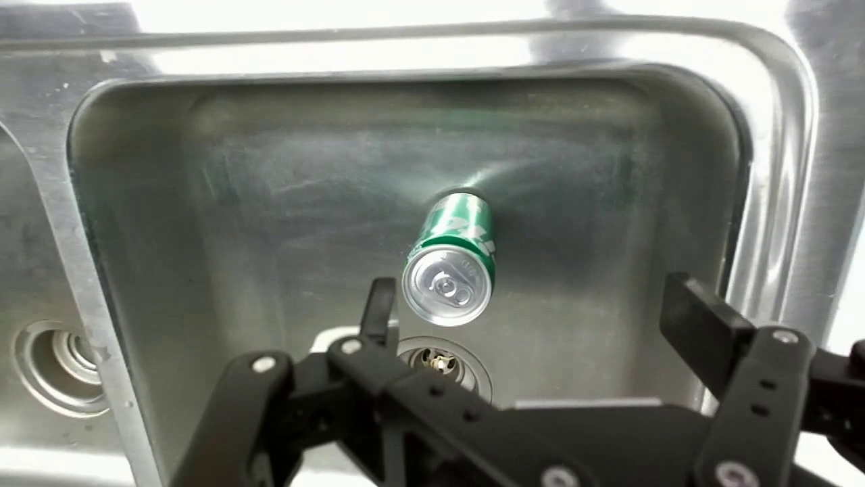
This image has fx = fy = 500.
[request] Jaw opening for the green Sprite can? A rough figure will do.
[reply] 5 cm.
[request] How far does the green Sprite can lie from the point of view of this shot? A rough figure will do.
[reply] 29 cm.
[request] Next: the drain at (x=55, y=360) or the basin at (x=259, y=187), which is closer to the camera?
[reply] The basin.
